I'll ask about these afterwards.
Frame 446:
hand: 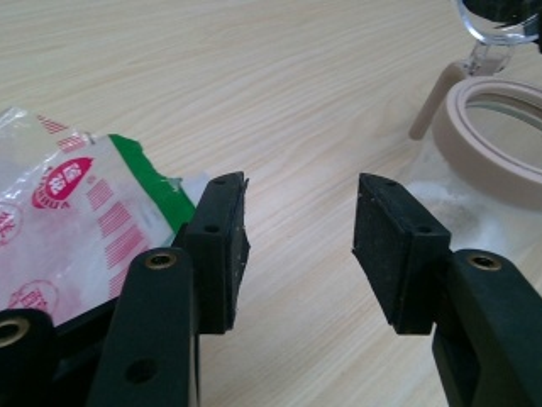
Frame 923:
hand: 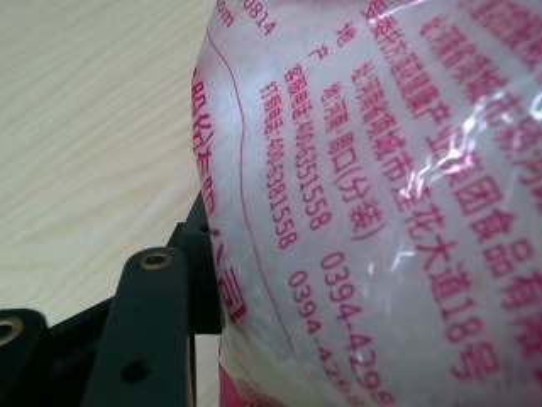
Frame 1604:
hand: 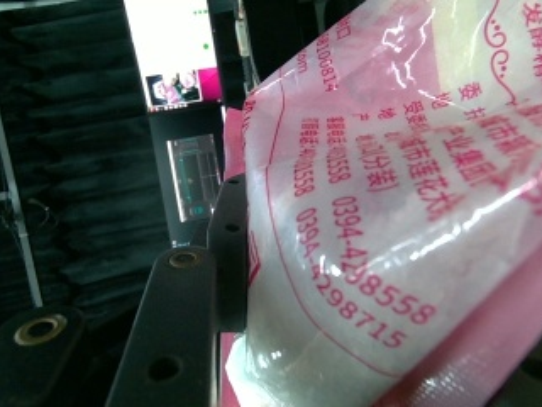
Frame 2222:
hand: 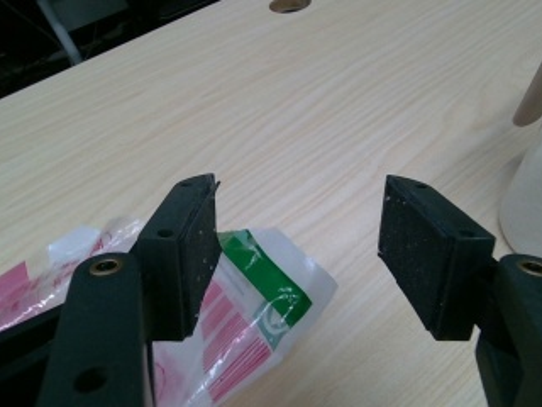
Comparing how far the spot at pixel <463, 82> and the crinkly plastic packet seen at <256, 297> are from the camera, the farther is the spot at pixel <463, 82>.
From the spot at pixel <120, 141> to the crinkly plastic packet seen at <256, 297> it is 22.9 cm.
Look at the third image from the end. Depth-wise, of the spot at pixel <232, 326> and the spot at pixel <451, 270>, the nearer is the spot at pixel <451, 270>.
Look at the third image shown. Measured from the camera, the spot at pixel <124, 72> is 218.5 cm away.
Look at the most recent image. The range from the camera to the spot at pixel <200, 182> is 9.8 cm.
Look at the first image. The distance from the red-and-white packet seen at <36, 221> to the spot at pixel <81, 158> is 3.1 cm.
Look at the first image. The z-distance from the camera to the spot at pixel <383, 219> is 8.6 cm.
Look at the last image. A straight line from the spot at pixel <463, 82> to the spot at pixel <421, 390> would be 23.8 cm long.
